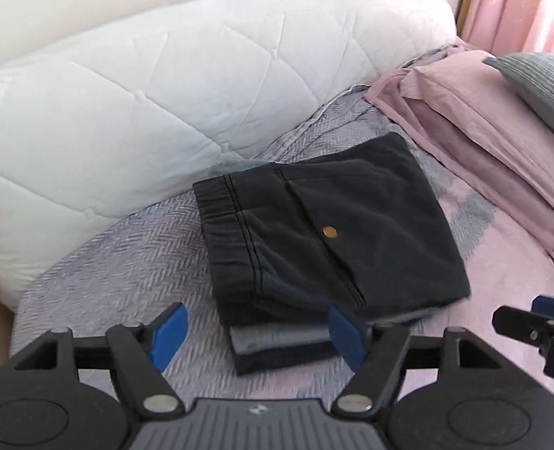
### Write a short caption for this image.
Gripper facing a folded dark garment

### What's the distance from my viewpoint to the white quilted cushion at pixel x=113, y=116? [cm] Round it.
about 36 centimetres

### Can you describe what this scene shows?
A dark folded garment lies on a grey patterned fabric surface, with a black gripper with blue fingertips in front of it. A white quilted padded item runs along the upper left, and pink fabric is on the right.

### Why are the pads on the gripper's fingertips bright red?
The pads on the gripper's fingertips are blue, not red.

